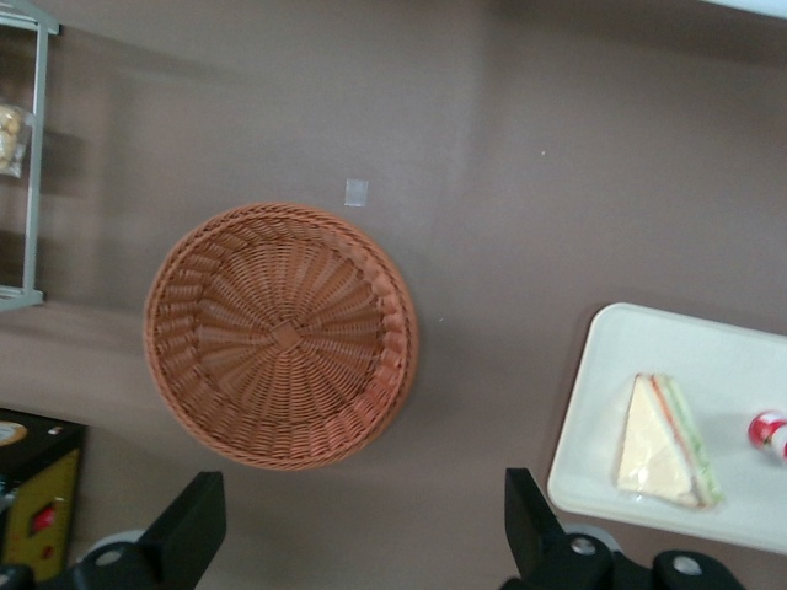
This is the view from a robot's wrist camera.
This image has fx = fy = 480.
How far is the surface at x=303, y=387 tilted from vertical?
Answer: 85 degrees
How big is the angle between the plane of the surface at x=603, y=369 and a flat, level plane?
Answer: 1 degree
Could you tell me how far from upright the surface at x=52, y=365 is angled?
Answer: 90 degrees
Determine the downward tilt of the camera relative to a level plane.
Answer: 83 degrees
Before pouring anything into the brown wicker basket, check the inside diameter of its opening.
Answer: 27.3 centimeters
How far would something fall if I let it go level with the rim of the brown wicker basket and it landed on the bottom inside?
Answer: 5.2 centimeters
